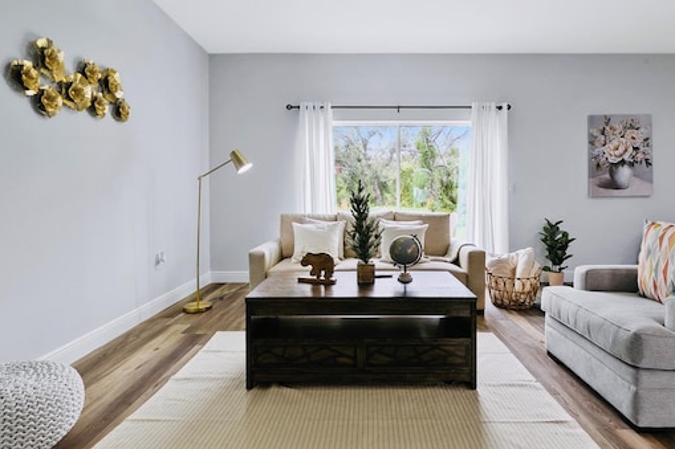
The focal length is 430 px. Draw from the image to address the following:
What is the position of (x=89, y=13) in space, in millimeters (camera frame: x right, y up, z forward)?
(-1658, 1417, 2924)

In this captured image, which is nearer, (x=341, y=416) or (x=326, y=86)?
(x=341, y=416)

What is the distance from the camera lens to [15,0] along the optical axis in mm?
2315

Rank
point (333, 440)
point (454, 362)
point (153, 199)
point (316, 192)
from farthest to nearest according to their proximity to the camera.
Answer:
point (316, 192), point (153, 199), point (454, 362), point (333, 440)

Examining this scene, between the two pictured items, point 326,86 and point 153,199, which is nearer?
point 153,199

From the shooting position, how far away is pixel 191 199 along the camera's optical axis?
4714 millimetres

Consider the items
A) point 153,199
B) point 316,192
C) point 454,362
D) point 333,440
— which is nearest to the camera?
point 333,440

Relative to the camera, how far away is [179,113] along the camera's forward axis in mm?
4384

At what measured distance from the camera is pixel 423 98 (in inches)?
196

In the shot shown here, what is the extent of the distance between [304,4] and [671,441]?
3.80 m

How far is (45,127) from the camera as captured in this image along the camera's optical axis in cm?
256

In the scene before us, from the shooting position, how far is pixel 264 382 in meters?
2.38

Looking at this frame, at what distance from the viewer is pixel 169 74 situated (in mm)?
4118

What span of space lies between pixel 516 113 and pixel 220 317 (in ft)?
12.9

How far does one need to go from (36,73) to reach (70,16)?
23.6 inches

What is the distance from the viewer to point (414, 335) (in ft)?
7.78

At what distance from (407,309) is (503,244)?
303 cm

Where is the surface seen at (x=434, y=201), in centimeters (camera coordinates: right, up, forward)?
(117, 27, 514)

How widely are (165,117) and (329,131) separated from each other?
1785mm

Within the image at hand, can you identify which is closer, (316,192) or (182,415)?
(182,415)

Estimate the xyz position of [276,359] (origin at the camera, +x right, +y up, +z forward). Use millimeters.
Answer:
(-320, -717, 2346)

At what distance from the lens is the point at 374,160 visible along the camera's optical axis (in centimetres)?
517

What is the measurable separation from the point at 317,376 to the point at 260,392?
303mm
